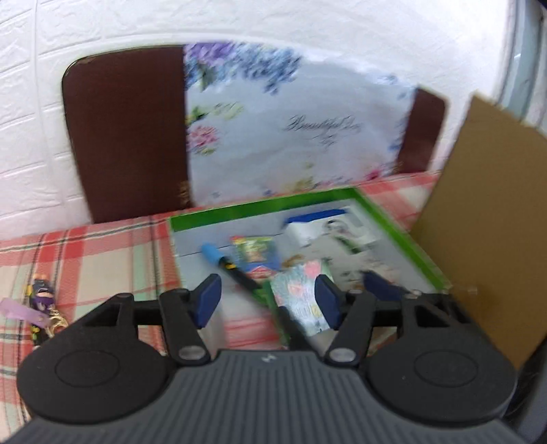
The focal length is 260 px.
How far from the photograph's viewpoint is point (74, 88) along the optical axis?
0.700ft

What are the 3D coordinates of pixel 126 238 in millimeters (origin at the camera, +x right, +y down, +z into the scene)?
(-197, 26, 319)

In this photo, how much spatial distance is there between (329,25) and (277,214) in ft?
1.029

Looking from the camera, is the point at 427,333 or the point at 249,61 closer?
the point at 427,333

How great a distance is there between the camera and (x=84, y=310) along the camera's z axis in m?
0.223

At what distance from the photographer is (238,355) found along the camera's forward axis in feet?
0.200

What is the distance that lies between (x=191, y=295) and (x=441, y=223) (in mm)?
301

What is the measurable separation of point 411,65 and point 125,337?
625mm

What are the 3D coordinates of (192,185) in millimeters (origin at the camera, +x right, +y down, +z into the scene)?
(-112, -52, 371)

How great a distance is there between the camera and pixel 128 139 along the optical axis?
0.940 feet

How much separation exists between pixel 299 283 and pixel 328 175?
30.1 cm

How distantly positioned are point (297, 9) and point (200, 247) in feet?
1.196

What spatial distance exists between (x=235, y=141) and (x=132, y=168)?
0.153 meters

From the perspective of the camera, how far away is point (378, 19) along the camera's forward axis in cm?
32.2

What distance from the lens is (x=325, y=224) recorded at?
0.338 m

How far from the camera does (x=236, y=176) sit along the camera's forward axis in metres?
0.396

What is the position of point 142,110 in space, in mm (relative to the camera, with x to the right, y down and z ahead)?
(-156, -139, 272)

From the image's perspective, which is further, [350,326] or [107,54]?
[107,54]

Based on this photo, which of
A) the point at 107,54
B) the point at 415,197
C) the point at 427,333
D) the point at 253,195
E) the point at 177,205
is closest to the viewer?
the point at 427,333

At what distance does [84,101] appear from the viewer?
0.753 feet

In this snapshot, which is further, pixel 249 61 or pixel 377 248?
pixel 377 248

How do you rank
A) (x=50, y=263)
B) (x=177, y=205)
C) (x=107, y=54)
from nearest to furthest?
(x=107, y=54), (x=50, y=263), (x=177, y=205)

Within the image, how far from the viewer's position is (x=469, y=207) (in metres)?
0.222
